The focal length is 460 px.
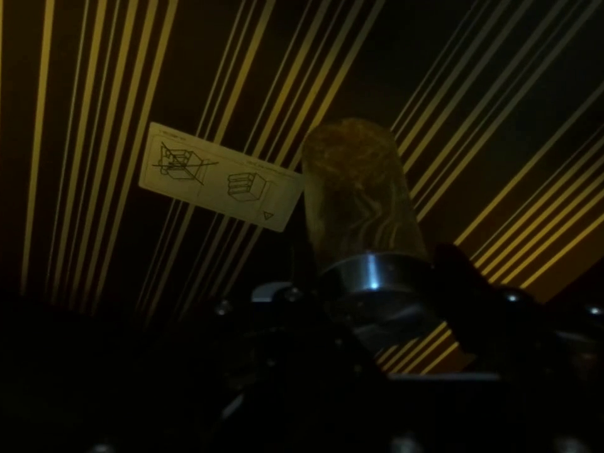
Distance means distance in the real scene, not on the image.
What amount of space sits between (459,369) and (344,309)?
0.287m

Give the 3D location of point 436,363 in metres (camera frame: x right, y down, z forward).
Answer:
(0.115, 0.118, 0.399)

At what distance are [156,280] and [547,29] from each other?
29.8 cm

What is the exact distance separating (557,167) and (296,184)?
15.5 centimetres

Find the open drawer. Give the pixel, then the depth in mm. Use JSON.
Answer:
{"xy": [70, 158], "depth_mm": 286}

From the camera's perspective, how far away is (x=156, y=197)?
0.303 meters

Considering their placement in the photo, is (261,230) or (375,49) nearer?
(375,49)

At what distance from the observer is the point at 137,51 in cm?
24.1

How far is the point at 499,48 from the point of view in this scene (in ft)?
0.770

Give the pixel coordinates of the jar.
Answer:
(363, 194)

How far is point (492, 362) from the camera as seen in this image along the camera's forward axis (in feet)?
0.357

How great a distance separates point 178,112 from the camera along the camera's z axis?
263mm

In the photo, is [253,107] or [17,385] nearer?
[253,107]

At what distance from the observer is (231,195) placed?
0.300 metres

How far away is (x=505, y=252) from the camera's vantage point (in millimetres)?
318

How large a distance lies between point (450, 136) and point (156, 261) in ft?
0.727

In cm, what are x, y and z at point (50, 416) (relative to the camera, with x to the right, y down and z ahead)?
(-17.3, 13.1, 31.2)

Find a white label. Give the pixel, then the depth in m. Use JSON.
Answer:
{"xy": [222, 177], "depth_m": 0.291}

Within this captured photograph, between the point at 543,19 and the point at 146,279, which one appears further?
the point at 146,279

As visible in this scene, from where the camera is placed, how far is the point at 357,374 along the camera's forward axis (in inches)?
3.45
